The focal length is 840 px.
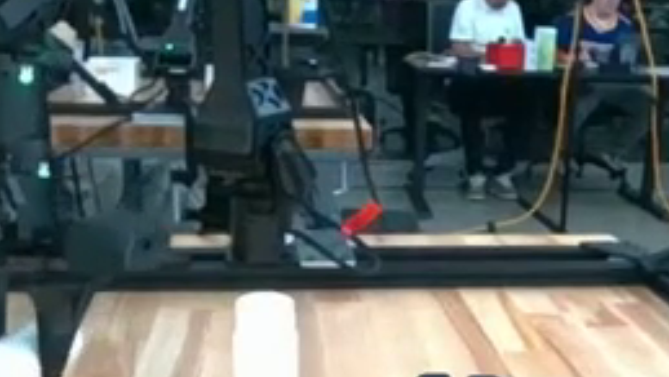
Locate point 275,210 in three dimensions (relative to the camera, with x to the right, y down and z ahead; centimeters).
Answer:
(-5.1, 2.1, 74.8)

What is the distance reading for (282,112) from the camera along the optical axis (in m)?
0.734

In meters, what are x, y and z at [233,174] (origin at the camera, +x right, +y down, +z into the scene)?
(-0.085, -0.011, 0.741)

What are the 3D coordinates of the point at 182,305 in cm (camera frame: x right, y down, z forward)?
(-12.4, 9.8, 70.1)

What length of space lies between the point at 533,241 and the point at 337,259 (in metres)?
0.230

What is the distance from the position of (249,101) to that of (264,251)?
5.41 inches

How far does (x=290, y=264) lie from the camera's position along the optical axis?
29.66 inches

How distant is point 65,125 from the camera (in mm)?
1754

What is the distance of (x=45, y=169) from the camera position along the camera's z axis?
1.739 feet

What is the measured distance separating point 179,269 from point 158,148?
105.1cm

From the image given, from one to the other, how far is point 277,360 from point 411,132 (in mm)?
3520

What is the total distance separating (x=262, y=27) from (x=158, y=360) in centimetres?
28.3

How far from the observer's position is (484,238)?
0.863 m

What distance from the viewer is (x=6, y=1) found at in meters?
0.506

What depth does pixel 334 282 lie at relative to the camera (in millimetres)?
750

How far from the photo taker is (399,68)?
4.117 metres

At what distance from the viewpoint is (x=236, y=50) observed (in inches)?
27.30
